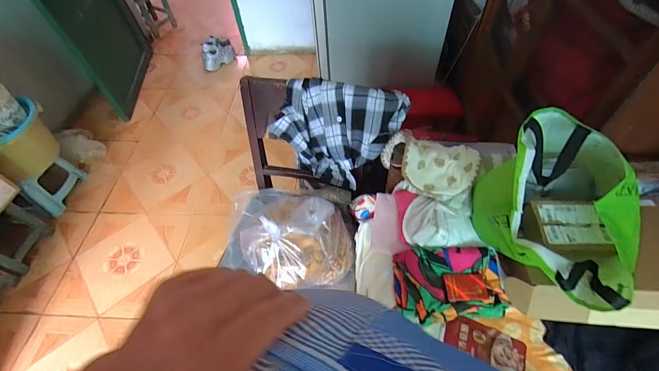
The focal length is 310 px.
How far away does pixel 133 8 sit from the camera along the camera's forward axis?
218.7 cm

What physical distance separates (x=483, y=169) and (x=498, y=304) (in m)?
0.303

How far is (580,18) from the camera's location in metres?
0.844

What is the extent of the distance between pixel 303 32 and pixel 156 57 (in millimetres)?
1021

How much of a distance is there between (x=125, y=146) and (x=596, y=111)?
199.6cm

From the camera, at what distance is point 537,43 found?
99.3cm

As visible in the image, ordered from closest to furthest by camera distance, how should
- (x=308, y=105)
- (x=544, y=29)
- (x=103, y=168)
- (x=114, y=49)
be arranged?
(x=308, y=105)
(x=544, y=29)
(x=103, y=168)
(x=114, y=49)

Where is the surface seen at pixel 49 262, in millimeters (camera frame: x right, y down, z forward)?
(-1208, 332, 1357)

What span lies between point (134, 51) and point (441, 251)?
2294mm

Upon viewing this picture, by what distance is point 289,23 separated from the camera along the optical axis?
2162 millimetres

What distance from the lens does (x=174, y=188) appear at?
1.597 meters

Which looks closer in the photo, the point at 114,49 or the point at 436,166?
the point at 436,166

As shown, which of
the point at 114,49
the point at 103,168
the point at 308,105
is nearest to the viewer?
the point at 308,105

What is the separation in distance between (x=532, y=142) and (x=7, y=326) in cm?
187.0

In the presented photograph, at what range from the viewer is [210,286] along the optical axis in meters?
0.188

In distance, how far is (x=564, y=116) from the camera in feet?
1.862

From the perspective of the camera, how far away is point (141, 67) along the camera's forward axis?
2.062 meters

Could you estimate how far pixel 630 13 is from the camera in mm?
709

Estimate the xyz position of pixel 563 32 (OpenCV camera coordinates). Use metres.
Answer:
(0.673, -0.438, 0.903)

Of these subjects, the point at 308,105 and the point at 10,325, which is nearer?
the point at 308,105

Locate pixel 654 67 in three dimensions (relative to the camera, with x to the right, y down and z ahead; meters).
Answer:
(0.631, -0.228, 0.610)

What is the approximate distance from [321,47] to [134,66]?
1313 millimetres

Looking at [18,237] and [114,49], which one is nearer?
[18,237]
